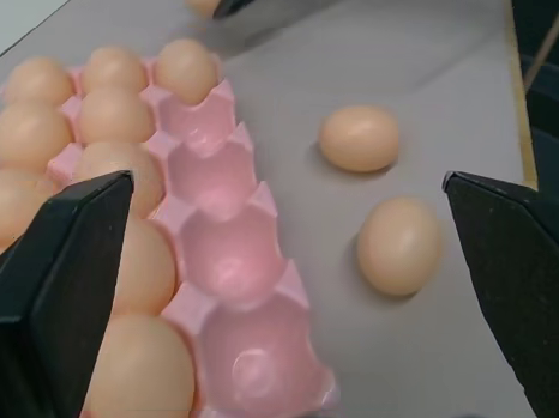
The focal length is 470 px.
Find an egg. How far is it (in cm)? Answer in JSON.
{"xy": [401, 234], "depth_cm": 20.4}
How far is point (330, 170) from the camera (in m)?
0.275
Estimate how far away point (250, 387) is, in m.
0.188
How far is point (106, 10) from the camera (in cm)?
41.1
